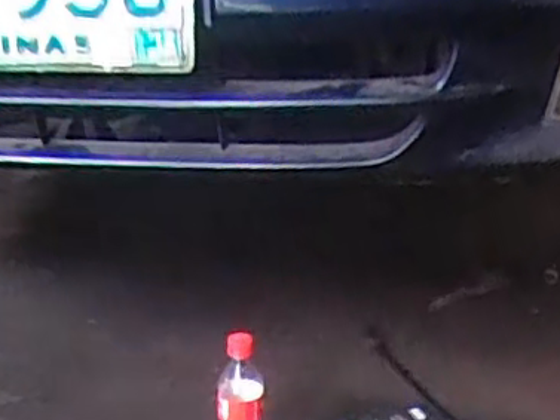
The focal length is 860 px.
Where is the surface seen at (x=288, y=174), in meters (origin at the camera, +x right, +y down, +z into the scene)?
(0.009, -0.035, 0.841)

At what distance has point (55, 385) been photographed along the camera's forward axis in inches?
48.39

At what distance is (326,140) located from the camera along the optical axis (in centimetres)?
83.3

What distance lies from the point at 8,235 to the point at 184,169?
888mm

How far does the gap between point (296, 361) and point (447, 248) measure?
0.498m

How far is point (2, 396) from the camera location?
1.234 meters

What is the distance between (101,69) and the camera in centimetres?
78.5

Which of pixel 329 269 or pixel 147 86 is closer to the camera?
pixel 147 86

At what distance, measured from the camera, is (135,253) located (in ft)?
5.488

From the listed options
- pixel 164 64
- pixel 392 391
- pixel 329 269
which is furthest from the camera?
pixel 329 269

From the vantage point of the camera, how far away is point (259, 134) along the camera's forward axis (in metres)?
0.835

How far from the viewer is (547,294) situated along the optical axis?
1551 mm

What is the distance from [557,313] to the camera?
1.573 meters

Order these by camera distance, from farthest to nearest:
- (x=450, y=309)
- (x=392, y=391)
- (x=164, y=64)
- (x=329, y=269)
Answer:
1. (x=329, y=269)
2. (x=450, y=309)
3. (x=392, y=391)
4. (x=164, y=64)

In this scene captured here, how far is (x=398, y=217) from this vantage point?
1.528 meters

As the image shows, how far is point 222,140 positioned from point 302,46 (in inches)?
4.66

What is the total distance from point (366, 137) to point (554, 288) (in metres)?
0.873

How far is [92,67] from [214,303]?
100.3 centimetres

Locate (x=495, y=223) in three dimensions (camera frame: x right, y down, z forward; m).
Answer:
(0.404, 0.025, 1.605)

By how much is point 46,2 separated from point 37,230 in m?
0.898

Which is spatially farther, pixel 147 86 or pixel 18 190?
pixel 18 190

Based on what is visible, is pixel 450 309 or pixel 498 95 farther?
pixel 450 309

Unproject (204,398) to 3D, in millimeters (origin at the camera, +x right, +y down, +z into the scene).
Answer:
(-109, 271, 1217)
